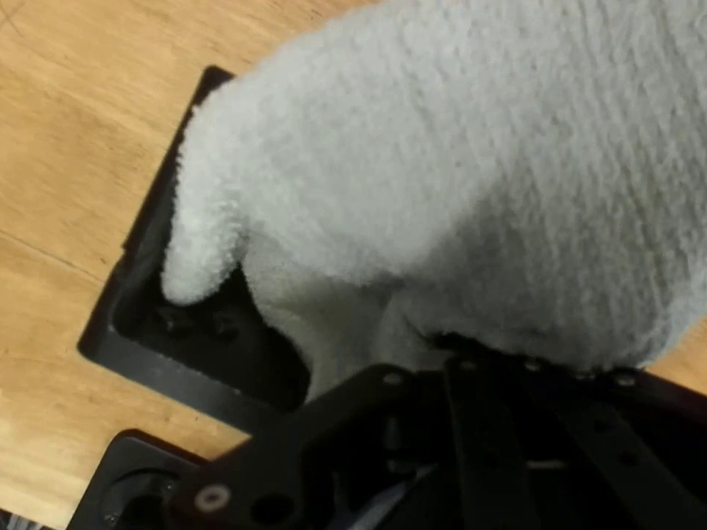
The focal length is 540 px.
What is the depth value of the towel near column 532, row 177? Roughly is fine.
12cm
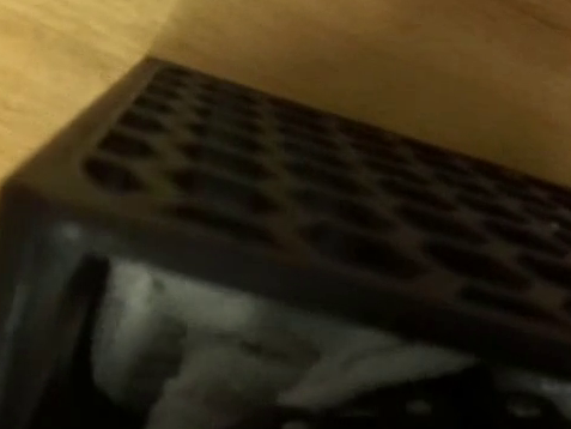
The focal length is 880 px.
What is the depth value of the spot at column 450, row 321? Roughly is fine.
9cm
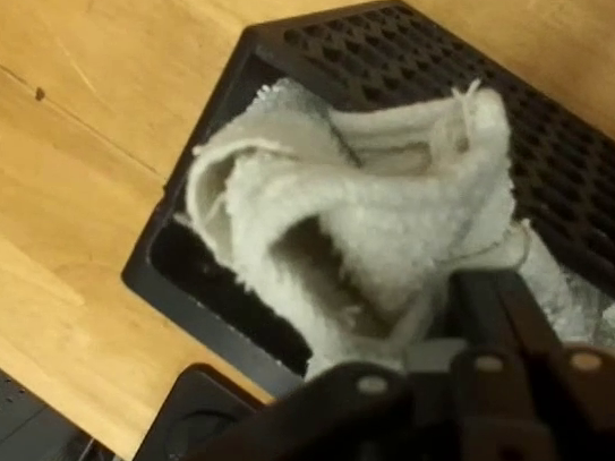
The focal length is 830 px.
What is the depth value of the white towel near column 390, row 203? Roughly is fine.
15cm
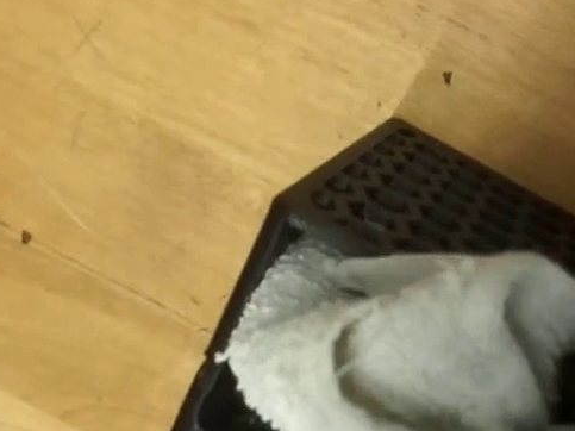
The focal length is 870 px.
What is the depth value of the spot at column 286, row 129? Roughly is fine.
35cm
